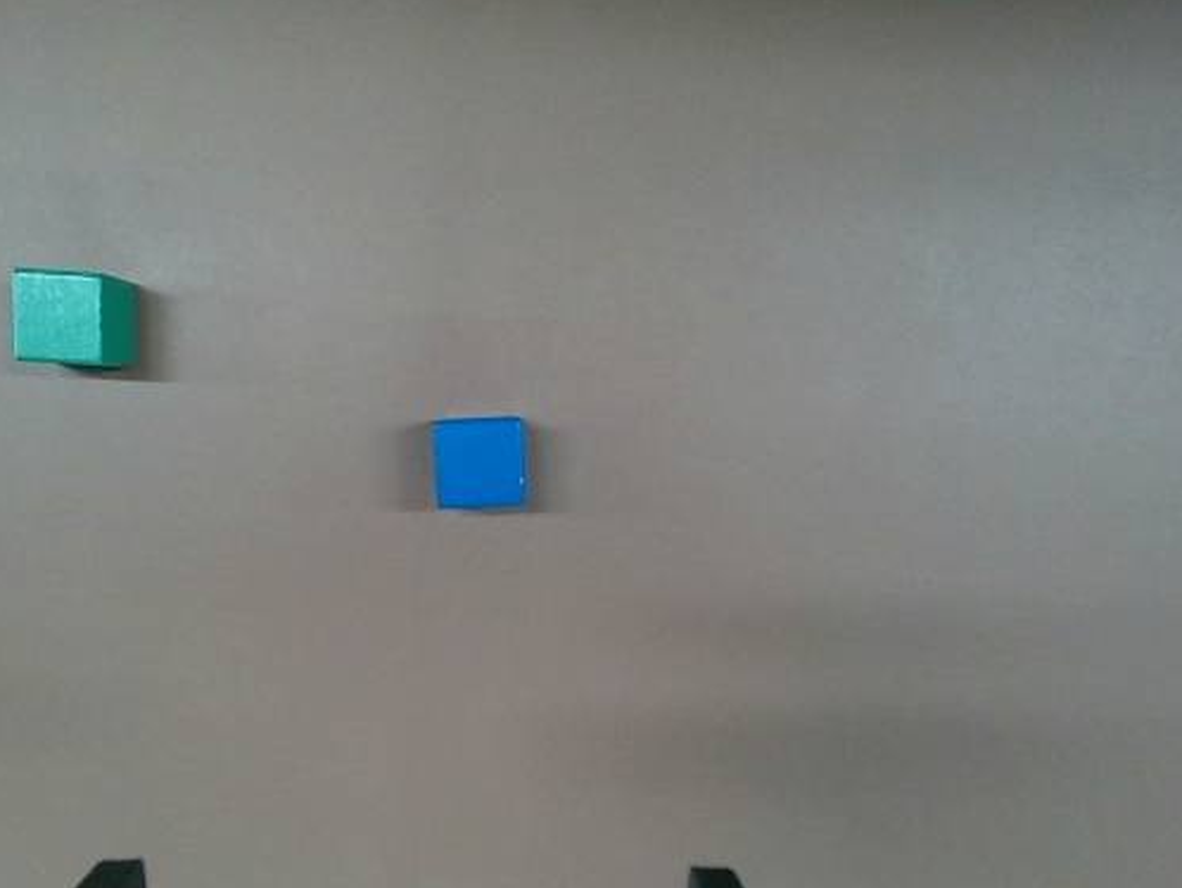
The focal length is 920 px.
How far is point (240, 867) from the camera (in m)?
0.609
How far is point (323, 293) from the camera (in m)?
0.546
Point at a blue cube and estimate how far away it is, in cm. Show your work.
Pixel: (483, 464)
Edges: (433, 462), (525, 462)
Span in the image = 525 - 433 = 92 px
True span ≈ 5.2 cm
Depth = focal length · true span / span in the image = 920 · 5.2 / 92 = 52.0 cm
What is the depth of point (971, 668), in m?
0.587
